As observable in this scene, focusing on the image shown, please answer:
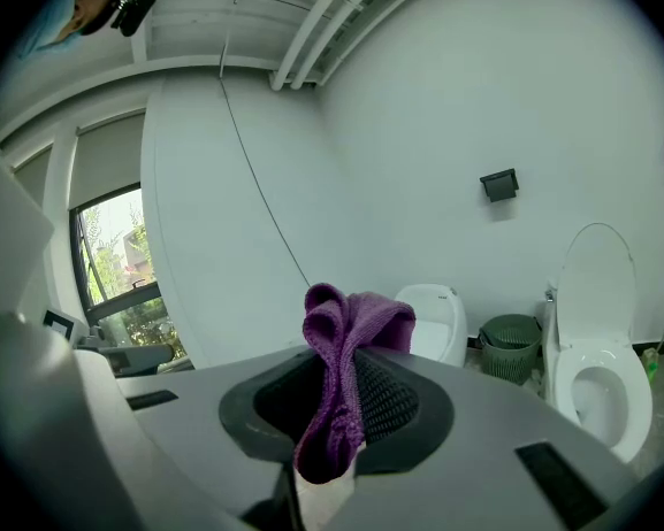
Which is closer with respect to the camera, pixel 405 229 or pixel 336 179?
pixel 405 229

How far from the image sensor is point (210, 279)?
0.919 m

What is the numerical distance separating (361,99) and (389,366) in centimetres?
170.0

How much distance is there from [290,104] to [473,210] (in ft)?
5.724

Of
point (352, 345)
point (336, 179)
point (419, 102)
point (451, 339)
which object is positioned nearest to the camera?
point (352, 345)

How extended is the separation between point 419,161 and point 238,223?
1.235m

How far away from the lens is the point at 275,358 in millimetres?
88

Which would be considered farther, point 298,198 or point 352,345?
point 298,198

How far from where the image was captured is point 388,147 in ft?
3.498

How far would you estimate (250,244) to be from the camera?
1.054 metres

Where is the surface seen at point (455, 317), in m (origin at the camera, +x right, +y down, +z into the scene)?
(0.596, 0.262, 0.723)

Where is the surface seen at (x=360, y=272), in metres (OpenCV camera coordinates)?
(0.253, 0.067, 1.515)

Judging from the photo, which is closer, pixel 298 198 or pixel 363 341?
pixel 363 341

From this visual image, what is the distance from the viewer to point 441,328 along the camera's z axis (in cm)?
75.3

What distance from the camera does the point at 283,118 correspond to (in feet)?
3.892

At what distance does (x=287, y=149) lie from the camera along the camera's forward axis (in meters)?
1.200

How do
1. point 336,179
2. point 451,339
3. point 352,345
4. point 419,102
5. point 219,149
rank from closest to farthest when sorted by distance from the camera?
1. point 352,345
2. point 451,339
3. point 419,102
4. point 219,149
5. point 336,179

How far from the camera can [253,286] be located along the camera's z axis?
1.054m

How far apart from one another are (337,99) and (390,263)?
1599 mm

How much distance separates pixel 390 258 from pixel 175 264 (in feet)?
5.006

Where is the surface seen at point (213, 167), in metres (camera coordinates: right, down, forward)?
(-0.791, -0.639, 0.925)

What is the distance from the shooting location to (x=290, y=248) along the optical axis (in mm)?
1195

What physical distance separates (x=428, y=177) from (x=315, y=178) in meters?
0.861
